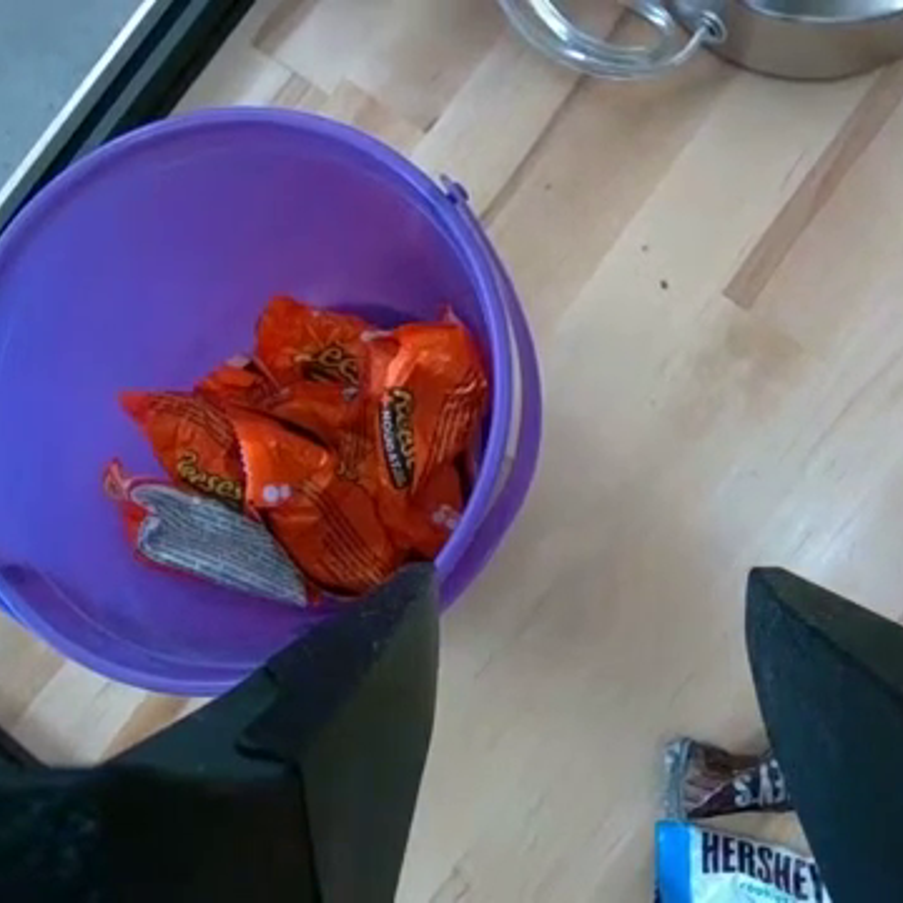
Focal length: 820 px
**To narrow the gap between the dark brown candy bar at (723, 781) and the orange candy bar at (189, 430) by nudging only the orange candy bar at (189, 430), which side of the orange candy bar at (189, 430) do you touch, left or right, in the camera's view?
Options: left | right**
left

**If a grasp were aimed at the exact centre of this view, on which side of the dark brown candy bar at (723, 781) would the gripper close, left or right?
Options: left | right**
left

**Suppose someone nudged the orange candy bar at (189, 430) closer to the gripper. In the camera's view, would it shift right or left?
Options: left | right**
right

